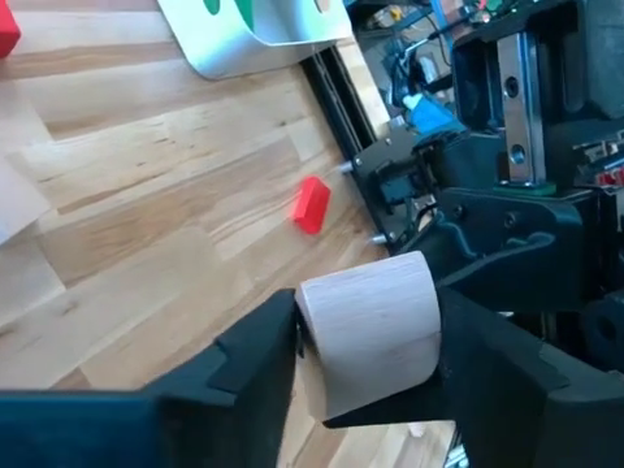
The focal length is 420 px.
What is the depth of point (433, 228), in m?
0.150
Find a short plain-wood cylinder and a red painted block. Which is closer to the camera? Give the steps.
Short plain-wood cylinder: at (369, 304), depth ≈ 9.5 cm
Red painted block: at (315, 194), depth ≈ 47.5 cm
Compare the depths: 9.5 < 47.5
Closer to the camera: short plain-wood cylinder
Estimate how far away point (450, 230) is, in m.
0.145
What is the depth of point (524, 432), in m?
0.065
